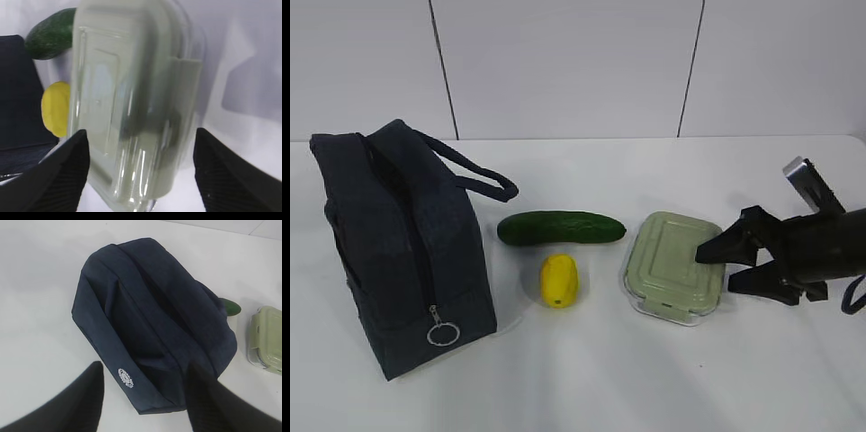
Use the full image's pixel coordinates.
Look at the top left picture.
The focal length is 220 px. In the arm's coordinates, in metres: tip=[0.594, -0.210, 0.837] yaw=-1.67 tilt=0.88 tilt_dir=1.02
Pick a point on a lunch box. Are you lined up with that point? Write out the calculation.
Lunch box: at (132, 101)
Going straight down, the gripper lands at: (141, 142)
Offset right in the image ≈ -0.004 m
Offset up in the image ≈ 0.024 m
Image right, in the arm's axes = (cos(yaw), sin(yaw)) = (cos(-1.67), sin(-1.67)) = (-0.099, -0.995)
Image up, in the arm's axes = (-sin(yaw), cos(yaw)) = (0.995, -0.099)
Move = offset right × image right + offset up × image up = -0.004 × (-0.099, -0.995) + 0.024 × (0.995, -0.099) = (0.024, 0.002) m
New position = tip + move = (0.594, -0.210) + (0.024, 0.002) = (0.618, -0.208) m
Length of the move = √(0.024² + 0.002²) = 0.024 m
Lined up (within 0.02 m)? 0.024 ≥ 0.02, so no
